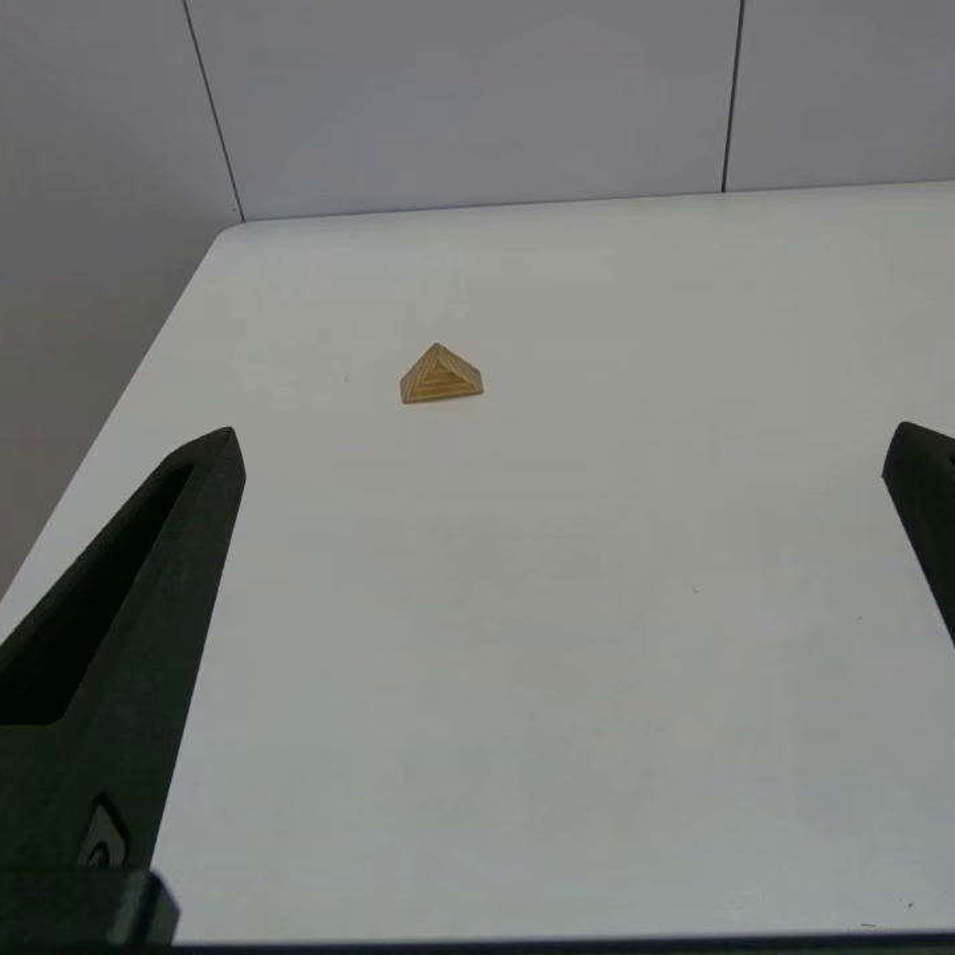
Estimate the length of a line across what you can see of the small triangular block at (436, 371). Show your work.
Physical size ≈ 4.2 cm
Opposite edges: (403, 376), (474, 366)
Apparent size = √((474 - 403)² + (376 - 366)²) = 72 px
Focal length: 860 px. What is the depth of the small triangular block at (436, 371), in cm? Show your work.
Depth = focal length · physical size / apparent size = 860 · 4.2 / 72 = 50.2 cm
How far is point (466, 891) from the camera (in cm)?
28.5
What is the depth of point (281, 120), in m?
0.662
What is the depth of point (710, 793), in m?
0.307
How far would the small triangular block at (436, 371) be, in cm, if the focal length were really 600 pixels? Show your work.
Depth = focal length · physical size / apparent size = 600 · 4.2 / 72 = 35.0 cm
